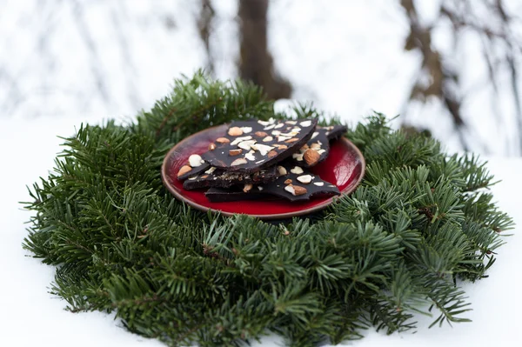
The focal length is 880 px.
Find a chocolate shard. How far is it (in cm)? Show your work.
Position in the image: (282, 186)
Opposite edges: (205, 195), (334, 184)
Apparent size = sqrt((334 - 205)**2 + (195 - 184)**2) = 129 px
Actual size ~ 13.1 cm
Distance from the camera = focal length * actual size / apparent size = 880 * 13.1 / 129 = 89.4 cm
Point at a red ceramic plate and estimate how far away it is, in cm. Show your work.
Position in the image: (267, 208)
Opposite edges: (161, 175), (359, 180)
Apparent size = sqrt((359 - 161)**2 + (180 - 175)**2) = 198 px
Actual size ~ 21.3 cm
Distance from the camera = focal length * actual size / apparent size = 880 * 21.3 / 198 = 94.7 cm
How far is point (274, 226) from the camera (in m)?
0.845
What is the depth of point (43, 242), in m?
0.902
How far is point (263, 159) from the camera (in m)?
0.896
